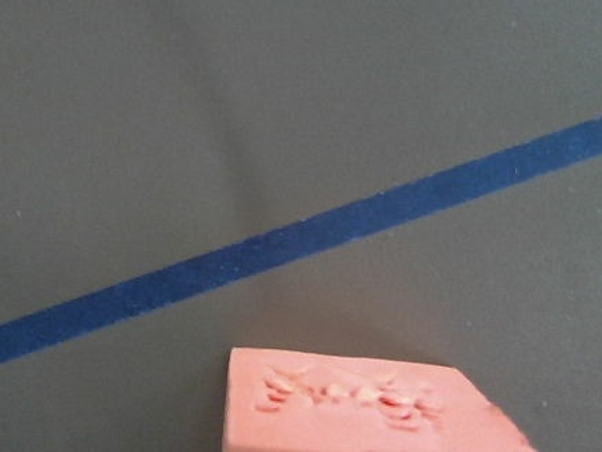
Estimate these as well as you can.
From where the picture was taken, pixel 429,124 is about 17.3 centimetres away.
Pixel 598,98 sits 17.6 centimetres from the camera.
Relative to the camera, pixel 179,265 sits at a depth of 17.1 centimetres.
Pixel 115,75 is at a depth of 16.4 centimetres.
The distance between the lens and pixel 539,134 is 17.5 centimetres.
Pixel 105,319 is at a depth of 17.0 centimetres.
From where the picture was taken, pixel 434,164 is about 17.4 centimetres away.
